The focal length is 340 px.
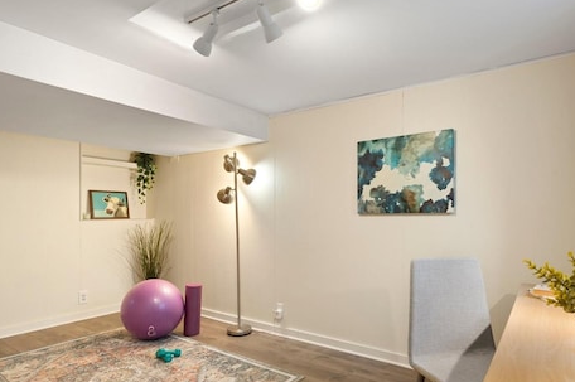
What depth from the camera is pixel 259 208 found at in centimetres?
380

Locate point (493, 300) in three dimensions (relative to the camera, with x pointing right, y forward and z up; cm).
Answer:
(150, 234, -80)

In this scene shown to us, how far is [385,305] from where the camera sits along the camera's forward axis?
2.84 m

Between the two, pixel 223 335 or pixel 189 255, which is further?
pixel 189 255

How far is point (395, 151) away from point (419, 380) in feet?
5.79

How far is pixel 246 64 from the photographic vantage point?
252 centimetres

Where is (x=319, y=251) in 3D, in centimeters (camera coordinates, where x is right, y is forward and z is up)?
(32, 327, -59)

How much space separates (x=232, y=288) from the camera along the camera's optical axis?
4002 millimetres

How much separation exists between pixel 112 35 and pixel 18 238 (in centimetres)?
289

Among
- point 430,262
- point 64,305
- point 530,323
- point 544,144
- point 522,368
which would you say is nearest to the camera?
point 522,368

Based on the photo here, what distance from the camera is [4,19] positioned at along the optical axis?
2.03 metres

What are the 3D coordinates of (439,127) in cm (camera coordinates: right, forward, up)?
(120, 266, 49)

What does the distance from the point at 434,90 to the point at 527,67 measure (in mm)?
624

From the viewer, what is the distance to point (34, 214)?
399cm

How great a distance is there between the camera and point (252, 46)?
2240 millimetres

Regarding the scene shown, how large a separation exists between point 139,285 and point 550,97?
3797mm

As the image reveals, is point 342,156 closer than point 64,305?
Yes

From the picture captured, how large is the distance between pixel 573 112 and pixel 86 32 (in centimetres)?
303

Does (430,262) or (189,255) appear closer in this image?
(430,262)

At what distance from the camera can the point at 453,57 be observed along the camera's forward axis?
2338mm

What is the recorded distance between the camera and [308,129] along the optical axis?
3.44 meters

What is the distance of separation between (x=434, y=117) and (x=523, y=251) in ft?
3.89

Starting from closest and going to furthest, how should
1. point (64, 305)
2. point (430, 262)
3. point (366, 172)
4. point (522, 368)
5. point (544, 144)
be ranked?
point (522, 368) < point (430, 262) < point (544, 144) < point (366, 172) < point (64, 305)
